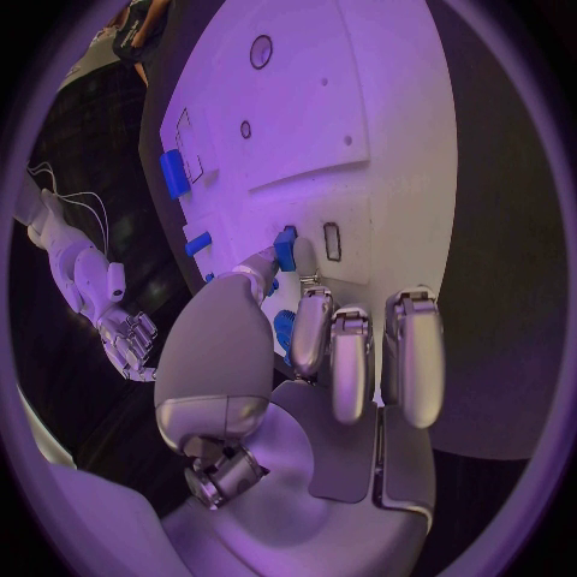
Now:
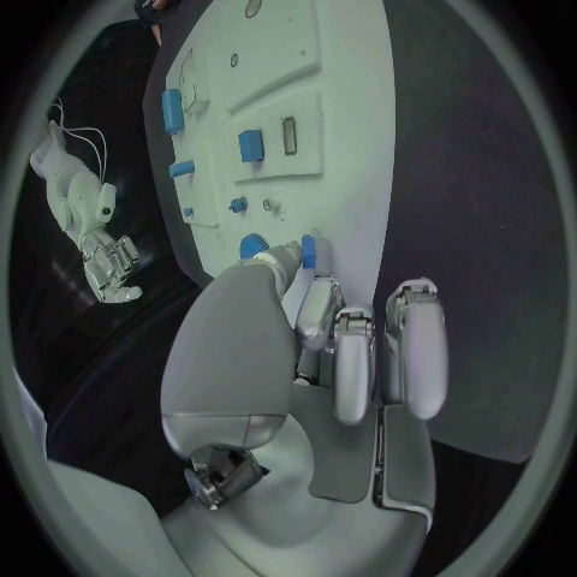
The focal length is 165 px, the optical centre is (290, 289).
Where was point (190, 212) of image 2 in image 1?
[212, 277]
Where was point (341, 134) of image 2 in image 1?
[392, 246]
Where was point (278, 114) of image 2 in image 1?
[317, 215]
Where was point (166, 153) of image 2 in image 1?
[174, 212]
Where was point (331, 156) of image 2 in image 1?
[378, 266]
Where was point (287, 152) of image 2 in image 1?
[330, 257]
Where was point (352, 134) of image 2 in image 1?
[404, 248]
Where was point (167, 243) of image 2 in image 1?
[181, 278]
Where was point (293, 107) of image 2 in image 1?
[337, 213]
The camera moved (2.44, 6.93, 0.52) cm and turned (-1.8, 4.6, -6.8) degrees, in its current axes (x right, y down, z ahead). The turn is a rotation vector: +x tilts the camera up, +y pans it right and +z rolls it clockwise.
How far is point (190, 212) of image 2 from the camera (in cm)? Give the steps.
In image 1: (212, 277)
Lens distortion: too large to triangulate
Depth ≈ 24.9 cm
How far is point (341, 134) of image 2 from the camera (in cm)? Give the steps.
In image 1: (392, 246)
Lens distortion: too large to triangulate
Depth ≈ 9.3 cm
